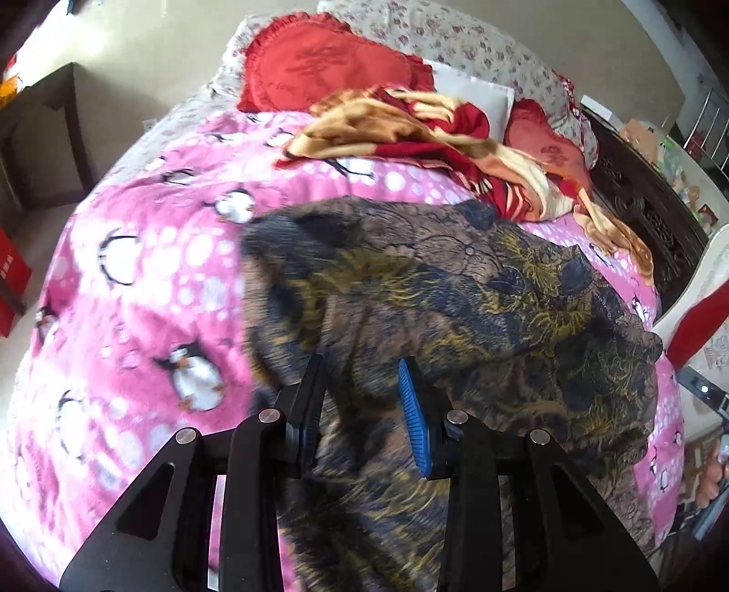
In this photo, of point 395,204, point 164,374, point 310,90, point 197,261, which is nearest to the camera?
point 164,374

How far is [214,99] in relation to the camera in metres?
0.506

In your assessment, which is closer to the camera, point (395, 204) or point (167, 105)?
point (395, 204)

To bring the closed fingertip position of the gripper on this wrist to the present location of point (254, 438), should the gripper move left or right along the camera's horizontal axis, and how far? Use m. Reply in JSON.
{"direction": "left", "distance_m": 0.030}

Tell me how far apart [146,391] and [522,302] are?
270 millimetres

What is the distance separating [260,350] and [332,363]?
1.64 inches

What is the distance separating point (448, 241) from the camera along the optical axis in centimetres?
18.7

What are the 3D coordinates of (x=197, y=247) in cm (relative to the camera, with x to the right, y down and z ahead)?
(-11.7, -3.7, 17.4)

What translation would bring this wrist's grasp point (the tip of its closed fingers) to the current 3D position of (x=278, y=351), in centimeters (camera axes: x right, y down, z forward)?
(-4.4, -0.6, 1.6)

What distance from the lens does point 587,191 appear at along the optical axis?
2.115 ft

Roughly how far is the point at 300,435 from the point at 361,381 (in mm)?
91

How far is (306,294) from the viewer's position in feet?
0.521

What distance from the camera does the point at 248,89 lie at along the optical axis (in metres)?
0.481

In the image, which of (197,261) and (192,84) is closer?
(197,261)

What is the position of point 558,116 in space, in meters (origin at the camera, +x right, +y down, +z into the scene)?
(0.712, -0.655, 0.653)

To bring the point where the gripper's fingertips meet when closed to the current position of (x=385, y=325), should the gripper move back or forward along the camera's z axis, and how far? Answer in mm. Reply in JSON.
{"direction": "forward", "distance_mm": 43}

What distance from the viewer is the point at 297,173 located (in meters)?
0.226

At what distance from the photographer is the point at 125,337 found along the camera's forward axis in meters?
0.141

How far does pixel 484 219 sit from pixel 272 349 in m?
0.196

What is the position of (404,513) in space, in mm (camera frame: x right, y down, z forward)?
(27, 131, 133)

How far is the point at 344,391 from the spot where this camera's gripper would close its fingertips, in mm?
34

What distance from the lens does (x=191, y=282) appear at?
0.168 meters

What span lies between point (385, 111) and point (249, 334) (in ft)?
0.858

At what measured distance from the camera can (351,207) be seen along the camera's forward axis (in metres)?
0.180

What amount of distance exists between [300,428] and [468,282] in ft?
0.499

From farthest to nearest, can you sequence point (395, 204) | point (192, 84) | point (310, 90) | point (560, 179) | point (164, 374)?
point (192, 84) > point (310, 90) > point (560, 179) > point (395, 204) > point (164, 374)

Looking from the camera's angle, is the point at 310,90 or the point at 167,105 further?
the point at 167,105
